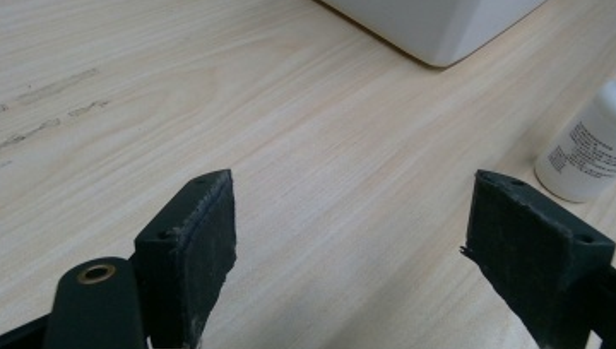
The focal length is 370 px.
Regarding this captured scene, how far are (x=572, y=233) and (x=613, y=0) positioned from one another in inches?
14.30

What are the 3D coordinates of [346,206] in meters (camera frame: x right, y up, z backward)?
(0.017, -0.014, -0.163)

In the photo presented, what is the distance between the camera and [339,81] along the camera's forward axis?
213 mm

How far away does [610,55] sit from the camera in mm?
255

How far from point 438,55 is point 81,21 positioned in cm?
21.7

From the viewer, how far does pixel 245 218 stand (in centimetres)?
15.6

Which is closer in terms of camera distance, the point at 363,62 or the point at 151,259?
the point at 151,259

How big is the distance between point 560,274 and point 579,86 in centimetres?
22.0

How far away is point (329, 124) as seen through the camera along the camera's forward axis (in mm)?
192

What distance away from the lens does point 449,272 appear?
0.484 feet

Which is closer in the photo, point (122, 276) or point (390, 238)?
point (122, 276)

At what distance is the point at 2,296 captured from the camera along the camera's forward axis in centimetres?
13.1

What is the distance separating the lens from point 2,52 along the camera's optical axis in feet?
0.674

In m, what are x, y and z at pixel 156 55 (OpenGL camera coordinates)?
(-0.086, 0.068, -0.214)

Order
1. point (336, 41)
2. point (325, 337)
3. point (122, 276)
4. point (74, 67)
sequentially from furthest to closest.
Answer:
point (336, 41)
point (74, 67)
point (325, 337)
point (122, 276)

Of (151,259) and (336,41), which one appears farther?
(336,41)

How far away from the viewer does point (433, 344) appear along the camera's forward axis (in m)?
0.131

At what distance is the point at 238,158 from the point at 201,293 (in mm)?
103

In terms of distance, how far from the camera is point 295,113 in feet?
0.638

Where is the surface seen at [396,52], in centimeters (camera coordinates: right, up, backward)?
(5.7, 7.8, -23.5)

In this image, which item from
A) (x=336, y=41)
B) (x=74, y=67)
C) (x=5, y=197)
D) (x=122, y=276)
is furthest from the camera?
(x=336, y=41)

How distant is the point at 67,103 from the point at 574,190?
246 mm

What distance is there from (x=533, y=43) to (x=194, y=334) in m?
0.286
